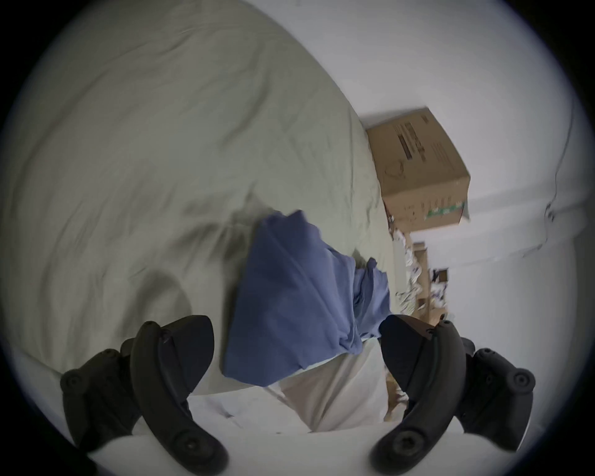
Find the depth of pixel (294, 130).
257 millimetres.
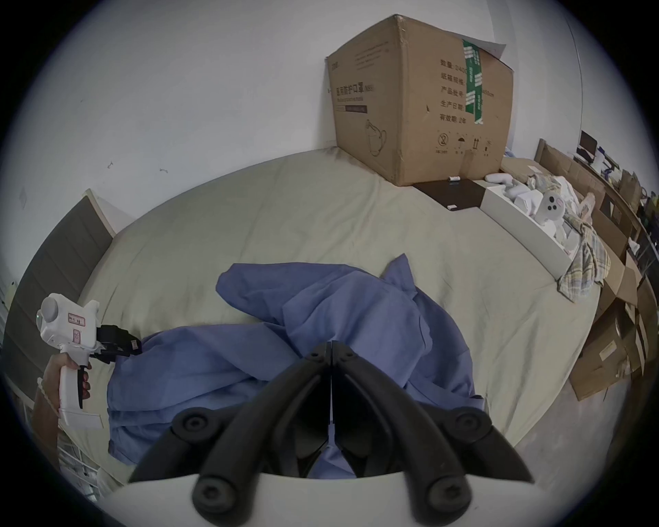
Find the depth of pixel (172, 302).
292 millimetres.
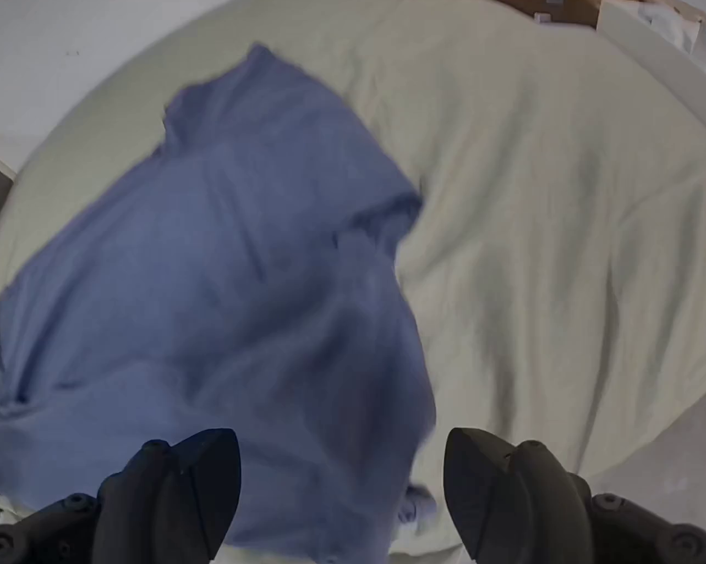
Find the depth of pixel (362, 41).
304 millimetres.
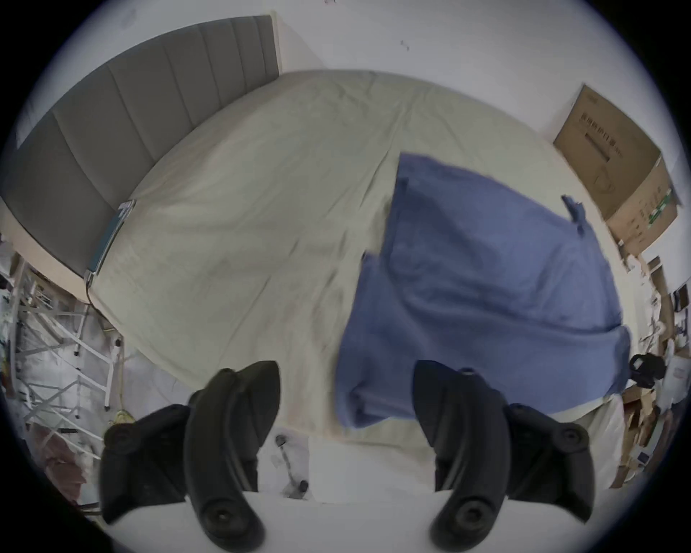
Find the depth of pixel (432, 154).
281 millimetres.
